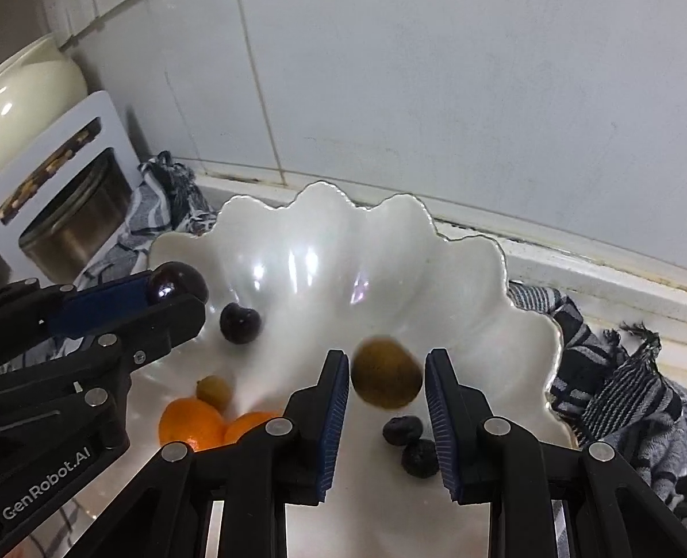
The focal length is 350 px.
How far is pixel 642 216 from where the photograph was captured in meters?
0.155

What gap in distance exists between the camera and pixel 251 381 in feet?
0.737

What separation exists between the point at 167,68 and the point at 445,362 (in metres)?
0.316

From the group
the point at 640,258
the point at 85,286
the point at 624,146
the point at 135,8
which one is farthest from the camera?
the point at 85,286

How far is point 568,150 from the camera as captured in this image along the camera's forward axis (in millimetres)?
156

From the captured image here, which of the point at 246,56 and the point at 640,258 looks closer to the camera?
the point at 640,258

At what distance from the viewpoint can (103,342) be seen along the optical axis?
0.305 ft

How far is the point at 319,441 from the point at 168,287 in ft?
0.309

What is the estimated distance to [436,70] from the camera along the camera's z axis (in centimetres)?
16.2

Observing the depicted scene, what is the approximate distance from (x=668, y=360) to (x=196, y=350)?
35.5 centimetres

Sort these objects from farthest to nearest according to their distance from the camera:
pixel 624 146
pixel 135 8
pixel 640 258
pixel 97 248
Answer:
pixel 97 248
pixel 135 8
pixel 640 258
pixel 624 146

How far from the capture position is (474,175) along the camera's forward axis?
7.98 inches

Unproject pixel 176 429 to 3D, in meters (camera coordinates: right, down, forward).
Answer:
(-0.095, 0.084, 0.169)

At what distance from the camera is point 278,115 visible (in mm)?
238

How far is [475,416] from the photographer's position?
83 millimetres

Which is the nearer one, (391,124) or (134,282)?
(134,282)

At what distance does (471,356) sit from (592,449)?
135mm

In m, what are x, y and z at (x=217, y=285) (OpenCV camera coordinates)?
(-0.092, 0.006, 0.246)

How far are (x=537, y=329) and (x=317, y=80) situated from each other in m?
0.196

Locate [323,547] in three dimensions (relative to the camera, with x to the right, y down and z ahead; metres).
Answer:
(-0.016, 0.148, 0.153)

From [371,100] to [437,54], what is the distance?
0.174 ft

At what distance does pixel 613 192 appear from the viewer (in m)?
0.158

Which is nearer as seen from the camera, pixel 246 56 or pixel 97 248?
pixel 246 56
